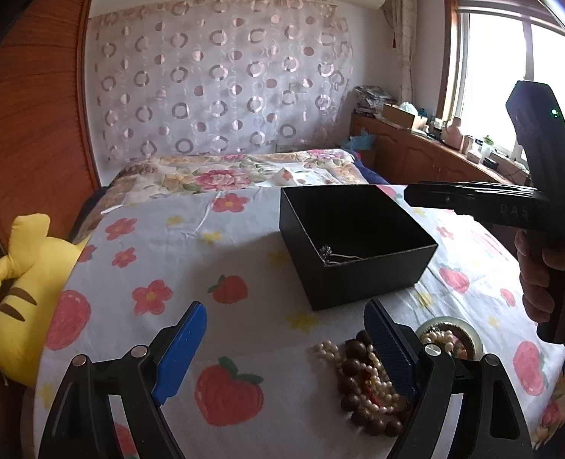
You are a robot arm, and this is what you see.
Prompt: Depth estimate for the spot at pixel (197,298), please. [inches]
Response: 7.7

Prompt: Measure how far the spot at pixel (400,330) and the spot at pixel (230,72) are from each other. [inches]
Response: 81.0

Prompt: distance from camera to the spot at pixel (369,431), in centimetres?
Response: 10.4

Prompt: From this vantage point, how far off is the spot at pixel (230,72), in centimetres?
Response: 157.0

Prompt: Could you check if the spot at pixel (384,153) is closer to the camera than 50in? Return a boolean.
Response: False

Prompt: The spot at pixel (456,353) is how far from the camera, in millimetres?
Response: 134

